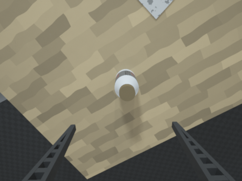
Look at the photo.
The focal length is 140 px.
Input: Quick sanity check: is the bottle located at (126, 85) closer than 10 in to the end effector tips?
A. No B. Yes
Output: B
